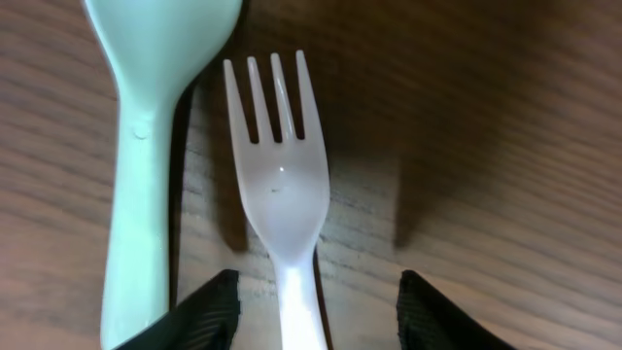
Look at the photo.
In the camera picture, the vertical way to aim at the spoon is up.
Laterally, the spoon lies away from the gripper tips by 0.031 meters left.
